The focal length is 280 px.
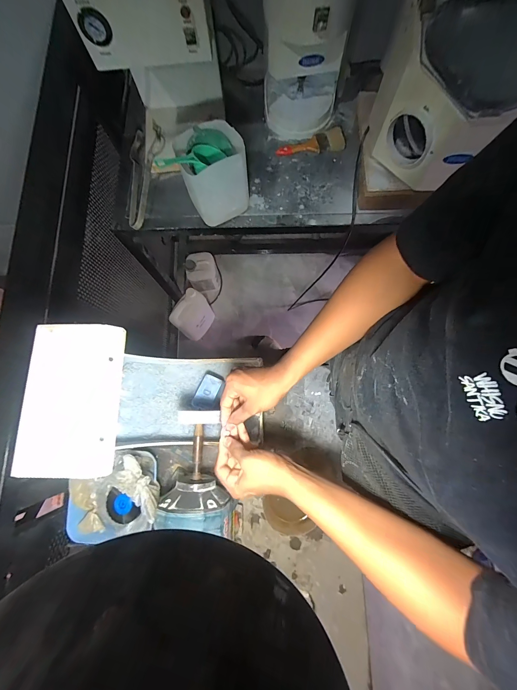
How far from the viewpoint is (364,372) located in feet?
1.236

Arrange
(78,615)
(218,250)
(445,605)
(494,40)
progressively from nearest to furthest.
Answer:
(78,615), (445,605), (494,40), (218,250)

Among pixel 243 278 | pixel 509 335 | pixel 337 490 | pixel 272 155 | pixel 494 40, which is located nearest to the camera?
pixel 509 335

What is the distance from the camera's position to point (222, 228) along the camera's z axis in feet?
2.563

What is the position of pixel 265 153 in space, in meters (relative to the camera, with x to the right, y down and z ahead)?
(0.022, -0.570, 0.827)

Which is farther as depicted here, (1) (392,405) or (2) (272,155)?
(2) (272,155)

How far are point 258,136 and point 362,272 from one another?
71.4cm

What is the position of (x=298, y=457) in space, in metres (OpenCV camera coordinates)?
(0.092, 0.256, 0.632)

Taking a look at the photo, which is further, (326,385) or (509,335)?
(326,385)

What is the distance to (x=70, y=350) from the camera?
0.361 meters

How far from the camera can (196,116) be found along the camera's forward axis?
841 millimetres

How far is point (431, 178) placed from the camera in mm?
653

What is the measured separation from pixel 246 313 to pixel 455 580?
4.108 feet

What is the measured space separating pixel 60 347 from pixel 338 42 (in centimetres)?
86.4

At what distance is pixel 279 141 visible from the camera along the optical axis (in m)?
0.816

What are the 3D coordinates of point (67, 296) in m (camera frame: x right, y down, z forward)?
(-0.695, -0.175, 1.011)

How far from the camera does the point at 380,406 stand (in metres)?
0.339

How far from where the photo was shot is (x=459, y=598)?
0.285 m

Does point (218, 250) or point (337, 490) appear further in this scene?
point (218, 250)

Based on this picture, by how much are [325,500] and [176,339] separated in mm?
1068

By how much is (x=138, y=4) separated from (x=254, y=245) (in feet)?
2.782

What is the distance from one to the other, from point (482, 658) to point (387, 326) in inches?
13.48

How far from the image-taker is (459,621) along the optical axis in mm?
277
